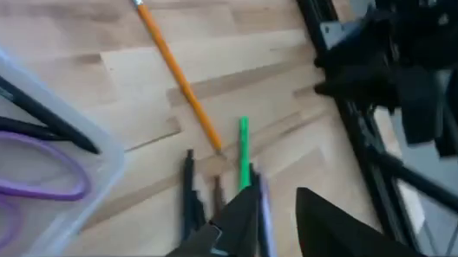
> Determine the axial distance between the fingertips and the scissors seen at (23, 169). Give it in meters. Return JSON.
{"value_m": 0.065}
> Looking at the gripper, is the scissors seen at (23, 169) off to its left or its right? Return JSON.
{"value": "left"}
